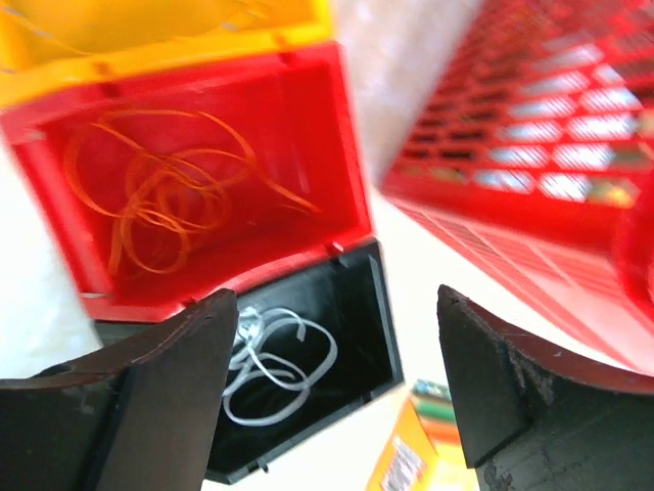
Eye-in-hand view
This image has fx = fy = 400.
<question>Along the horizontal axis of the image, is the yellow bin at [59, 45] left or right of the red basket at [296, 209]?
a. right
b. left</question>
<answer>b. left</answer>
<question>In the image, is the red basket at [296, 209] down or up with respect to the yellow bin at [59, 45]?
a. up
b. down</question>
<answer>b. down</answer>
